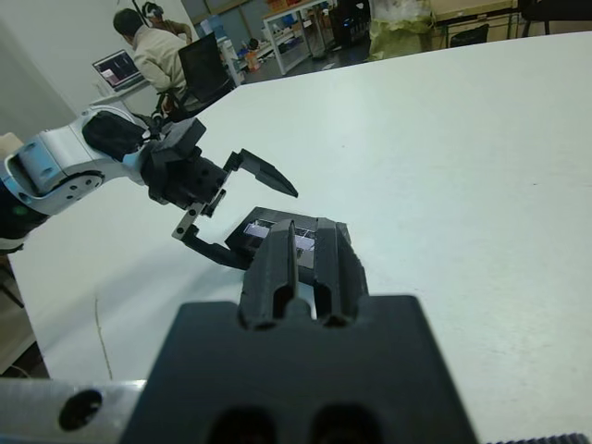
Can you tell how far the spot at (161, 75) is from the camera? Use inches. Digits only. 78.5
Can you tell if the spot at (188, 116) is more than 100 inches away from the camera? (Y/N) N
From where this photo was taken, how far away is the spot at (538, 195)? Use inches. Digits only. 9.1
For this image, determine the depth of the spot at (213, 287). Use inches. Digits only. 11.2
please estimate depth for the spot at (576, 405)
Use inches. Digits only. 5.3
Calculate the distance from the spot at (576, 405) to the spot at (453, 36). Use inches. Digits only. 109.5
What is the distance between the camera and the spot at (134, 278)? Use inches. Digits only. 13.5
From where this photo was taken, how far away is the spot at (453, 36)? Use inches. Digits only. 83.4
